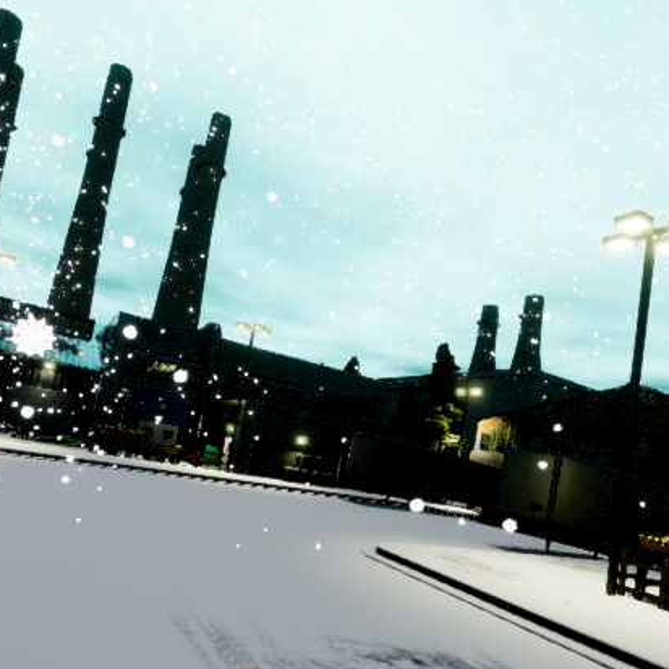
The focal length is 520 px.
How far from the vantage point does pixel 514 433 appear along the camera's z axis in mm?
40424

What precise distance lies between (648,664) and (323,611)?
5149 mm

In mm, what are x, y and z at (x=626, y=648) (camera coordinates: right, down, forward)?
(4754, 5197, 8022)

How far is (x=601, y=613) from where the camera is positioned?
10541mm

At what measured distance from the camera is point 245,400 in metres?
34.0

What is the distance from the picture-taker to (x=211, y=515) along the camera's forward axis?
1581 centimetres

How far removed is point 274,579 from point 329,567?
2259 mm

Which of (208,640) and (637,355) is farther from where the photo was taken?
(637,355)

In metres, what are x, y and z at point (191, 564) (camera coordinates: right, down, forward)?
(-2.81, 4.59, 9.53)

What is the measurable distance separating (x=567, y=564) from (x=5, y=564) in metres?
17.0

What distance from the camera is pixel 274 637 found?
6526 millimetres

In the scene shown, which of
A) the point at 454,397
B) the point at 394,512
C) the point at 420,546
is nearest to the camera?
the point at 420,546

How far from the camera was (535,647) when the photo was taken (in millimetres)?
8185

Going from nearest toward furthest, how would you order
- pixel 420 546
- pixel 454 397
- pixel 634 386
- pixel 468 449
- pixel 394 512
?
1. pixel 634 386
2. pixel 420 546
3. pixel 394 512
4. pixel 454 397
5. pixel 468 449

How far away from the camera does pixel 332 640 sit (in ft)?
22.4

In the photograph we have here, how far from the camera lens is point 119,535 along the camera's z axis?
35.7 ft

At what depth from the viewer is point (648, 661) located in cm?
767

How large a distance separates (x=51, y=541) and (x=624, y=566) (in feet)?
45.2

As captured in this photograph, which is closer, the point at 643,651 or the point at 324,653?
the point at 324,653

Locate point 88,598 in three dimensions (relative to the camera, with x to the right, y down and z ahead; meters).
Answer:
(-3.49, 3.77, 6.73)

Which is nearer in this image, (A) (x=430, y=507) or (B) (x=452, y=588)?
(B) (x=452, y=588)

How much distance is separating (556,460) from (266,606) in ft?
50.1

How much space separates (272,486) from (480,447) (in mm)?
20931
